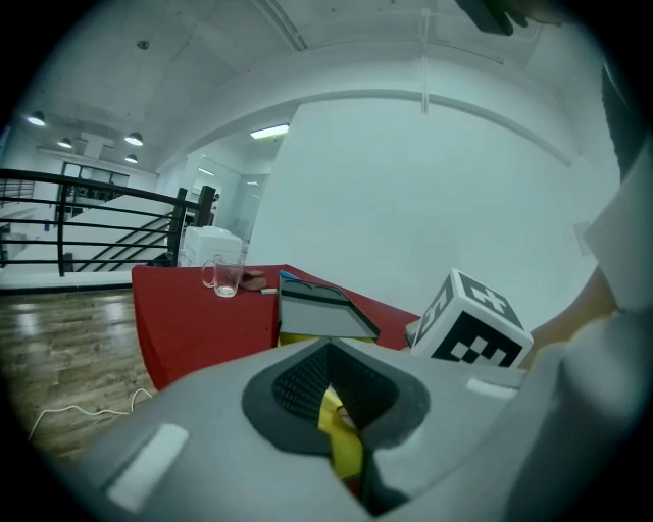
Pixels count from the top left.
What's the camera depth reading for point (412, 367)? Roughly is fine.
6 centimetres

What's the camera depth reading for point (346, 213)? Roughly is fine.
71 centimetres

What's the camera depth reading for point (388, 314)? Roughly is fine.
55 centimetres

What's the camera depth reading for point (271, 184)? Roughly is fine.
90 centimetres

